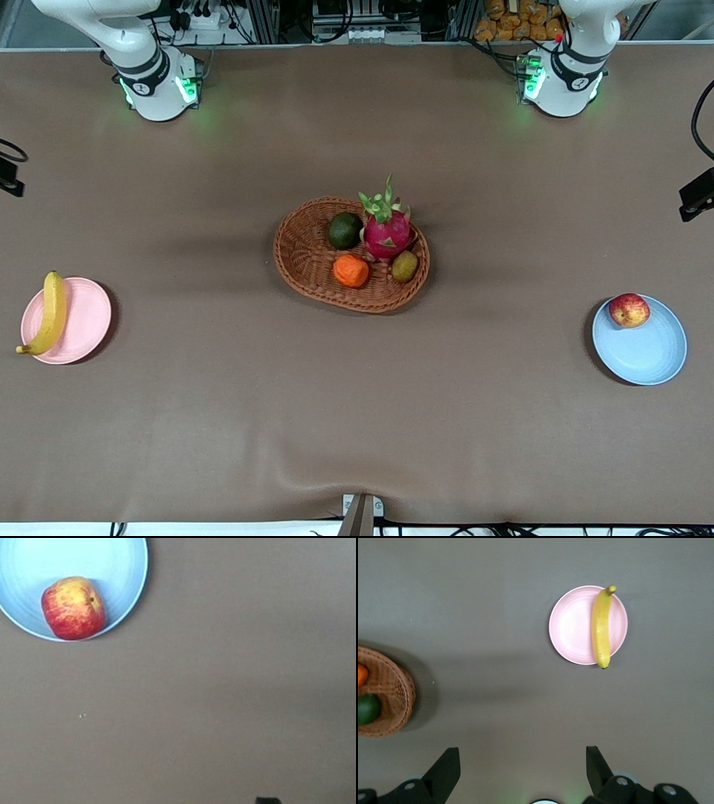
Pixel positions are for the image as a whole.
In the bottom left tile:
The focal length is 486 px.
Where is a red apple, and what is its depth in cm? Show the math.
Location: (72, 608)
Edge pixels: (63, 578), (83, 638)
Apparent size = √((83 − 63)² + (638 − 578)²) = 63 px
True size ≈ 7.2 cm
Distance from the camera = focal length × true size ÷ apparent size = 486 × 7.2 ÷ 63 = 55.5 cm
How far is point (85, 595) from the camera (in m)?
0.54
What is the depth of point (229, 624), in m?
0.60
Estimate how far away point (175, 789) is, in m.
0.64
